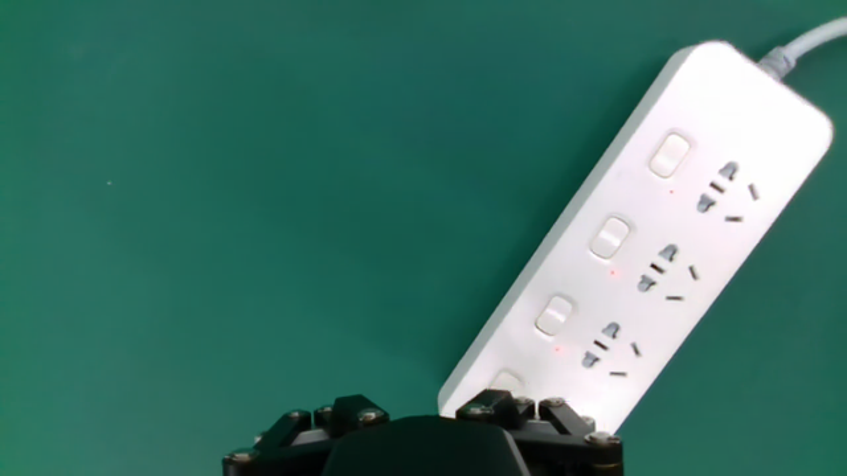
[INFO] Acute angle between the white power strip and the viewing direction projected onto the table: 35 degrees
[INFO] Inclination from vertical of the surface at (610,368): 88 degrees
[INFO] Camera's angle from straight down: 10 degrees
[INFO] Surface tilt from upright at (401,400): 90 degrees
